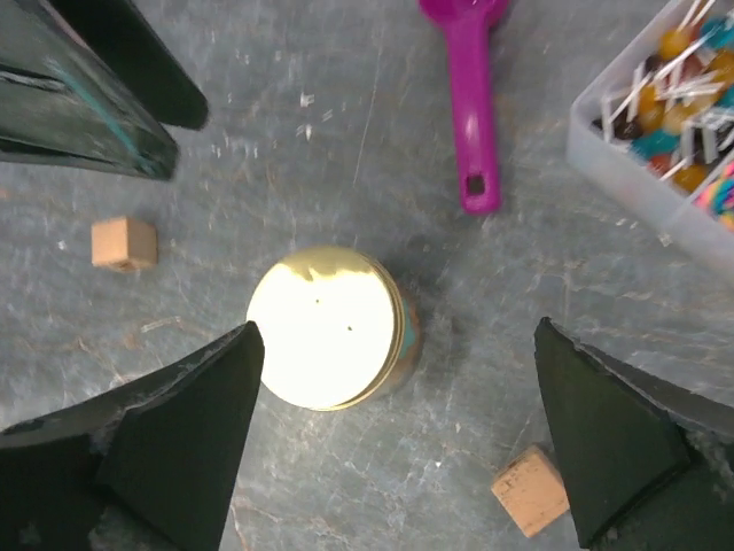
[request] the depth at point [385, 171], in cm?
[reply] The camera is separated from point [385, 171] by 33.0 centimetres.
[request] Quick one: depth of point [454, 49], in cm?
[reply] Measured from the camera, point [454, 49] is 28.5 centimetres away.
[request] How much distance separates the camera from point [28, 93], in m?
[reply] Point [28, 93] sits 0.150 metres from the camera.
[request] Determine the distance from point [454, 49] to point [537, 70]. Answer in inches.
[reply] Taking depth into account, point [454, 49] and point [537, 70] are 2.4 inches apart.
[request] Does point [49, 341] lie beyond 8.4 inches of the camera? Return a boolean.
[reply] true
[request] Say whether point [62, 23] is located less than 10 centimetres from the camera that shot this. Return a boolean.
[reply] false
